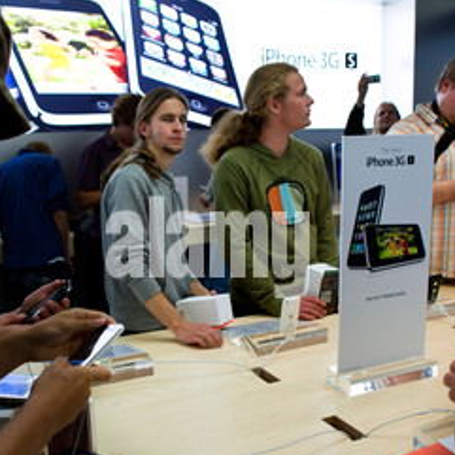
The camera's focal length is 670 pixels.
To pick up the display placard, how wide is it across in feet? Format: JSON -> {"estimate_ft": 0.6}
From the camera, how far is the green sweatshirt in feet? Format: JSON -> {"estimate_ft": 6.6}
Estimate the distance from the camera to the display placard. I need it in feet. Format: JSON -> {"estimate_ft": 4.7}
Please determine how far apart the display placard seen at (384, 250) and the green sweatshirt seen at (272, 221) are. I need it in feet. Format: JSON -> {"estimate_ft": 2.0}
